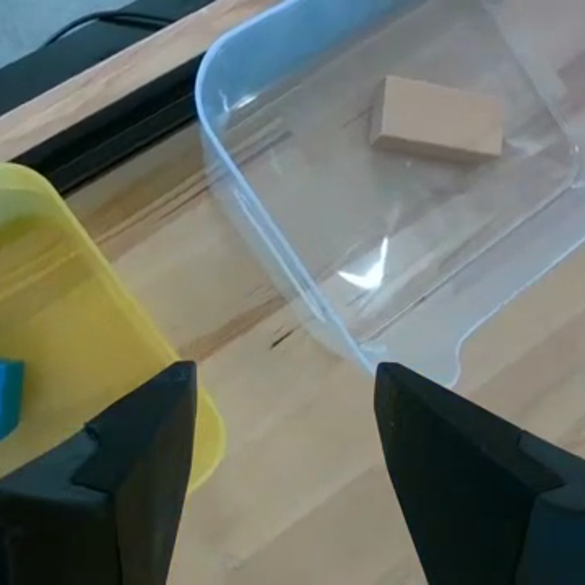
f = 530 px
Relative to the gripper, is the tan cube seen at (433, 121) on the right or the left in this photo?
right
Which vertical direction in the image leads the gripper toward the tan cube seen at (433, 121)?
up
